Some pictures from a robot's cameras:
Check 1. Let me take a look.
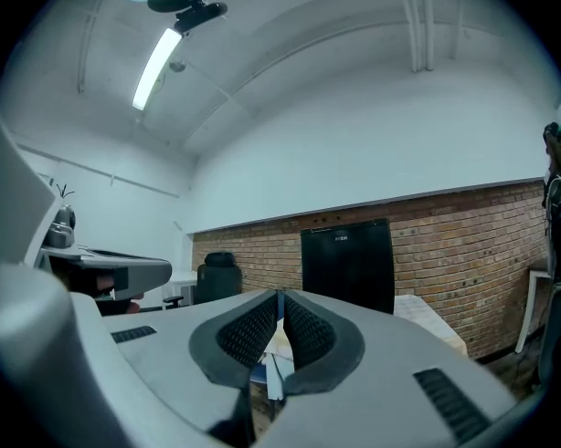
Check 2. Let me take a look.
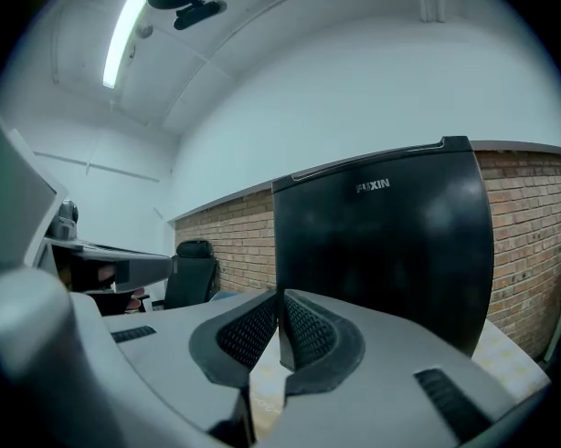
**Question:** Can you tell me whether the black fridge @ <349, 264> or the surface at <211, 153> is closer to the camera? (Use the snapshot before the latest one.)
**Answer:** The black fridge @ <349, 264>, it seems.

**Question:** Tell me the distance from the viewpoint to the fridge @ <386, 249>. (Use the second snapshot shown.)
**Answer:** Maybe 0.6 feet.

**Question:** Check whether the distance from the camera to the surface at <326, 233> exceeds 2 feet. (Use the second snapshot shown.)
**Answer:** Nope

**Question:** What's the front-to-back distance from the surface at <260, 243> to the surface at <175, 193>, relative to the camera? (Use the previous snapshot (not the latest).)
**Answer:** Just about 2.7 feet.

